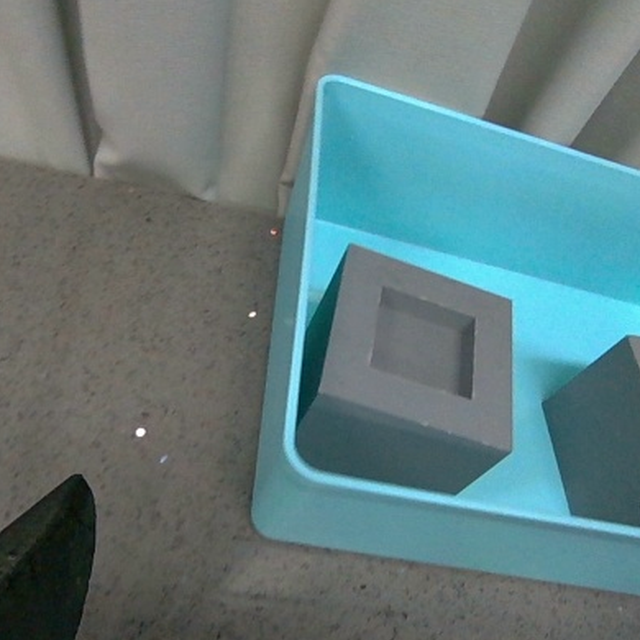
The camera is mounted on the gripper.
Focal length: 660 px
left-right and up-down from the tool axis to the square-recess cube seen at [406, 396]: Right by 1.4 inches, down by 3.2 inches
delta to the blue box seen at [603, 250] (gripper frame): Right by 7.9 inches, down by 3.3 inches, forward by 13.8 inches
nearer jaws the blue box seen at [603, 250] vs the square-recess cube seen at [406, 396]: The square-recess cube
